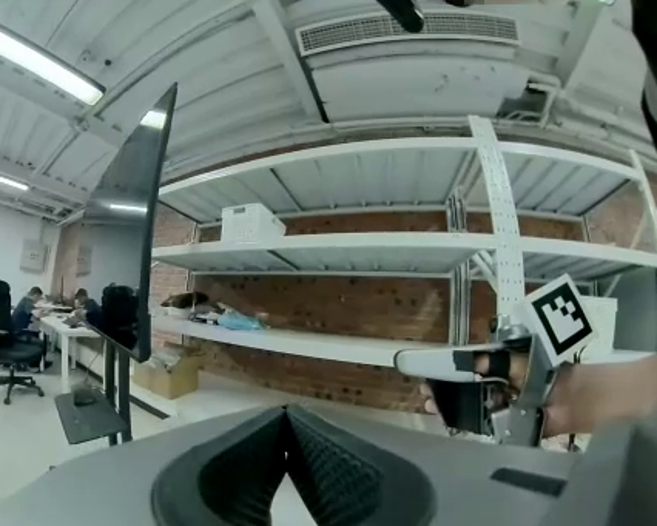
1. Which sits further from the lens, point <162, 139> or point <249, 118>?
Point <249, 118> sits farther back.
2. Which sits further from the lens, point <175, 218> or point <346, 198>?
Point <175, 218> sits farther back.
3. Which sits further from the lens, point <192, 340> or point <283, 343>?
Point <192, 340> sits farther back.
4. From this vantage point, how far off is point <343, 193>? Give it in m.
The depth is 1.4 metres.
